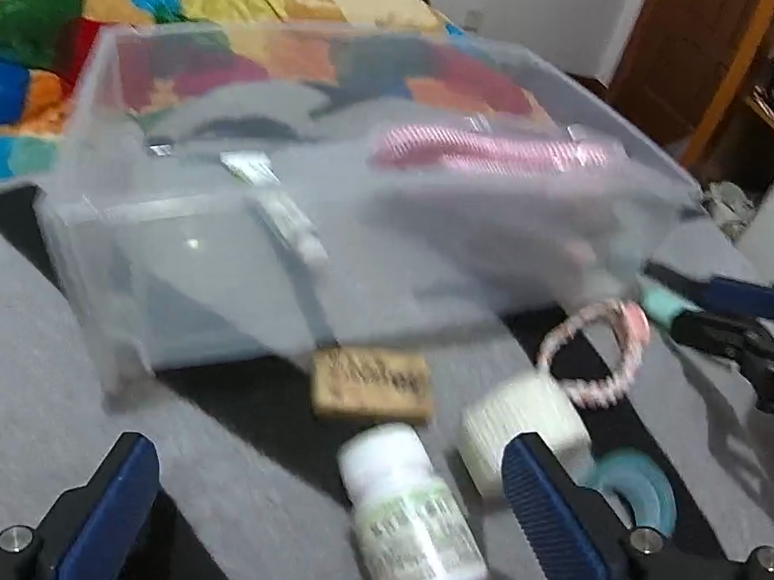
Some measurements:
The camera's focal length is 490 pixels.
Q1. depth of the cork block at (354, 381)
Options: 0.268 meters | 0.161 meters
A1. 0.161 meters

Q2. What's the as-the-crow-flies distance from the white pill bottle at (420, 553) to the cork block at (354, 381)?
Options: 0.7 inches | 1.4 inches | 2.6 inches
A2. 2.6 inches

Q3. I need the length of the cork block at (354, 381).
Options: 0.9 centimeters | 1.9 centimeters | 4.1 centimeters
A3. 4.1 centimeters

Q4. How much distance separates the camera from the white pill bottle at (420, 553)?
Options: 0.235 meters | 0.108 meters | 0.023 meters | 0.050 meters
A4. 0.108 meters

